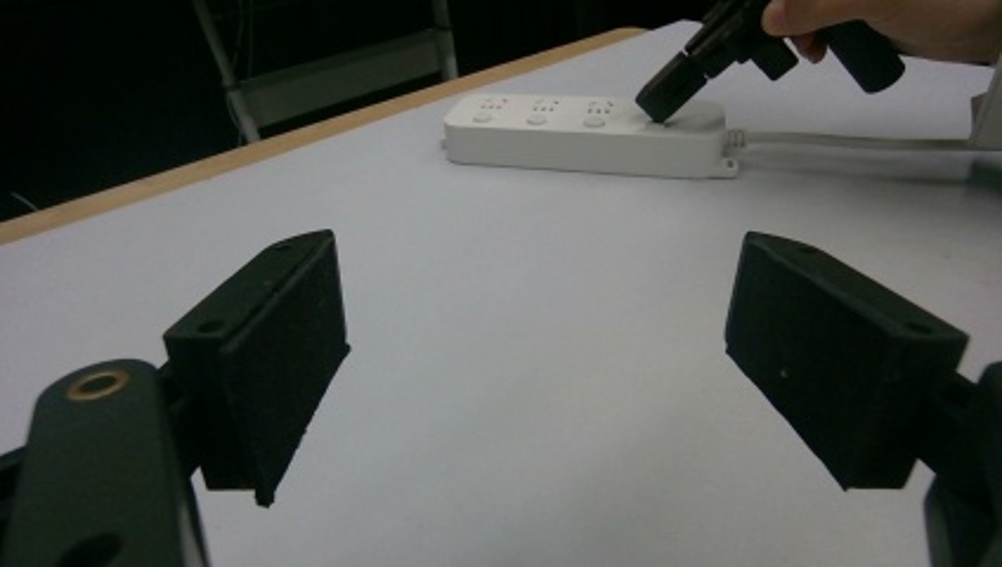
length (the power strip) = 199 mm
the power strip distance from lens = 361 mm
